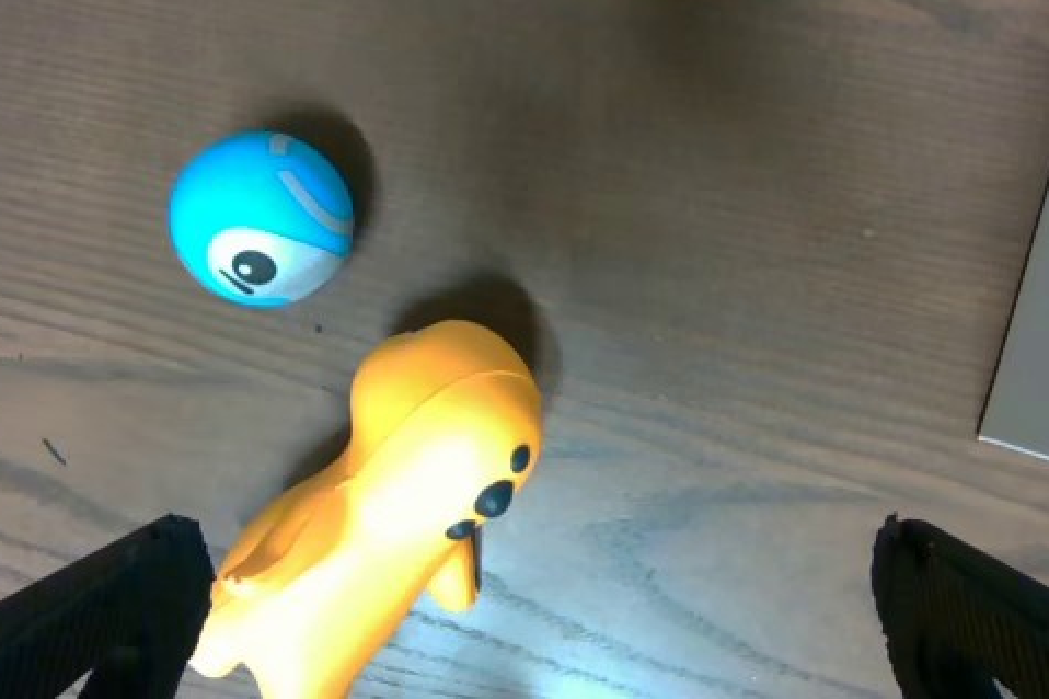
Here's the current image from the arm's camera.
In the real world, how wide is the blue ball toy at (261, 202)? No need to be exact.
5 centimeters

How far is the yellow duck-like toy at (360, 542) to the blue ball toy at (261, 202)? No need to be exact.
11 centimeters

